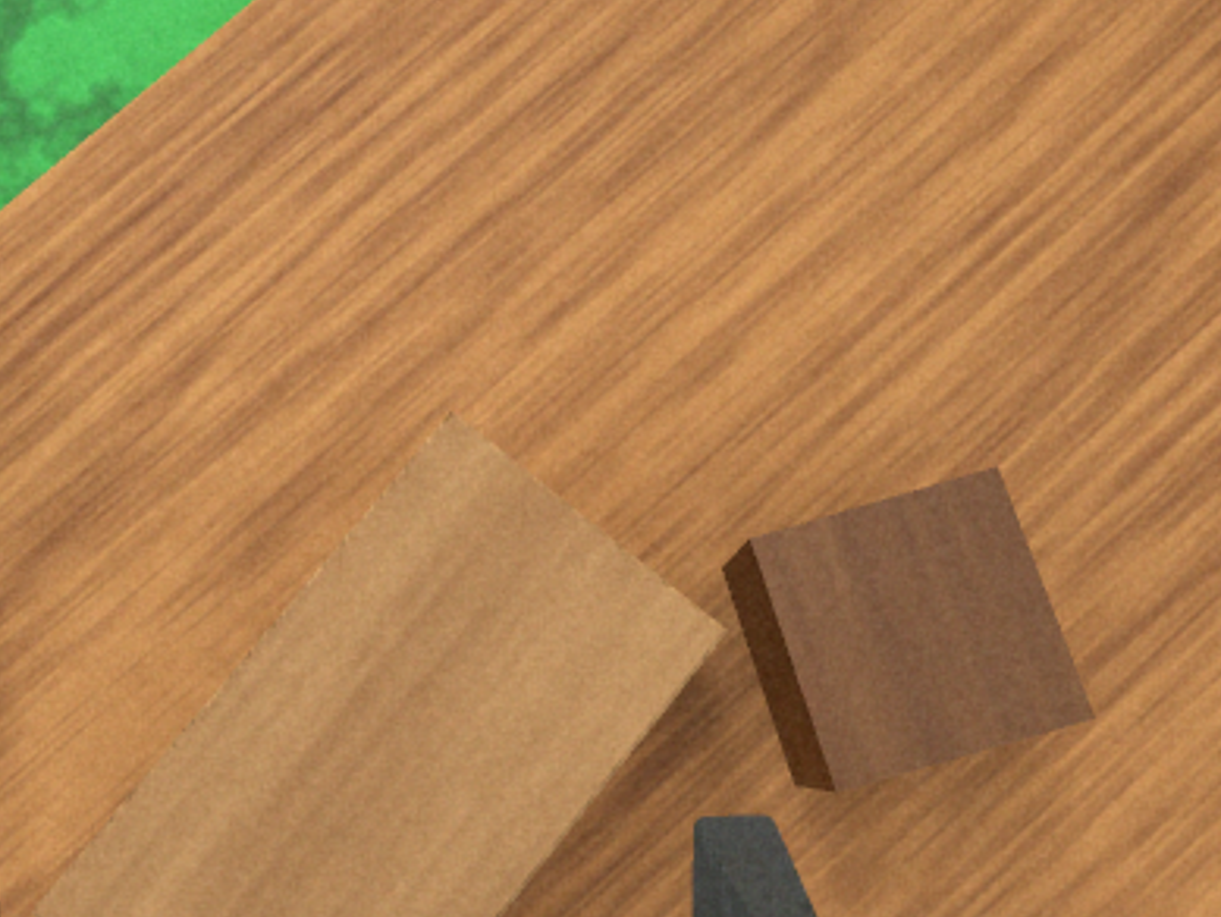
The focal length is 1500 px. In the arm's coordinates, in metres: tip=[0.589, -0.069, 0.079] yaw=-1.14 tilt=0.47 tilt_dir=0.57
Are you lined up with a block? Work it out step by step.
Block: pixel (378, 783)
Spot straight below the gripper: (396, 861)
Gap right in the picture ~ -0.002 m
Gap up in the picture ~ 0.011 m
Picture right, in the arm's axes = (cos(yaw), sin(yaw)) = (cos(-1.14), sin(-1.14)) = (0.418, -0.909)
Picture up, in the arm's axes = (-sin(yaw), cos(yaw)) = (0.909, 0.418)
Move = gap right * picture right + gap up * picture up = -0.002 * (0.418, -0.909) + 0.011 * (0.909, 0.418) = (0.009, 0.006) m
New position = tip + move = (0.589, -0.069) + (0.009, 0.006) = (0.598, -0.063) m
Length of the move = sqrt(0.009**2 + 0.006**2) = 0.011 m
Lined up (within 0.02 m)? 0.011 < 0.02, so yes
